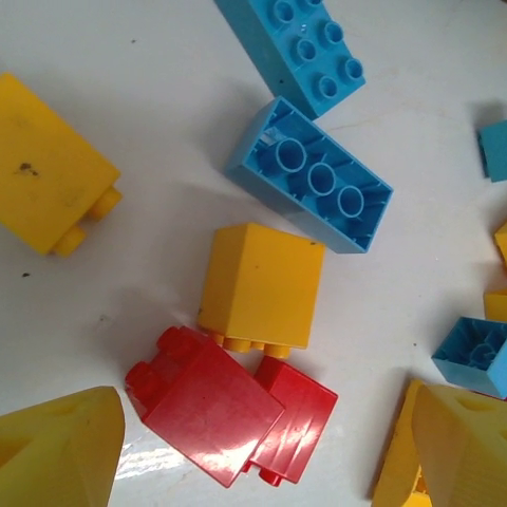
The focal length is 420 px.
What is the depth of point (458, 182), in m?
0.23
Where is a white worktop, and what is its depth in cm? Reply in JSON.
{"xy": [80, 285], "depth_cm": 14.3}
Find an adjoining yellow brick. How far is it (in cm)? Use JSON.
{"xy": [262, 285], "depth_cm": 13.9}
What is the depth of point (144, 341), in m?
0.15
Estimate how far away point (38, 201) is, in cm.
11.0
